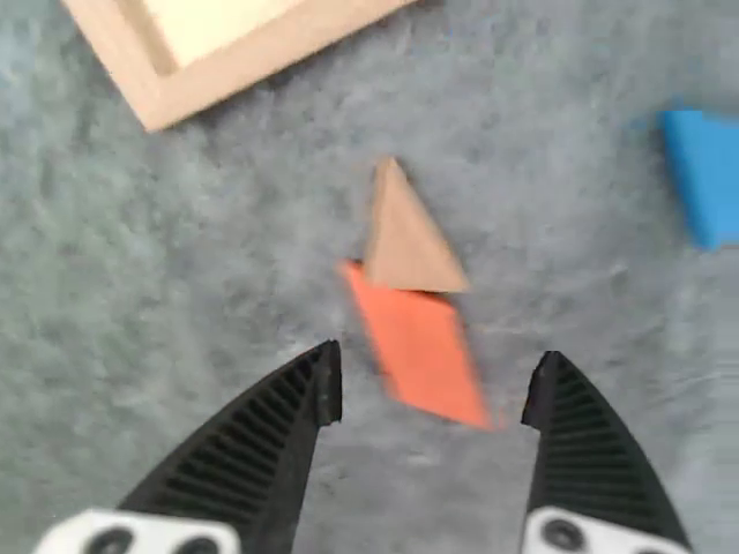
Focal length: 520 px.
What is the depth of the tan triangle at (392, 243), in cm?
14.9
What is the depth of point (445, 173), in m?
0.150
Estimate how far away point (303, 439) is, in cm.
10.2
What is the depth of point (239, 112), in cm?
13.8
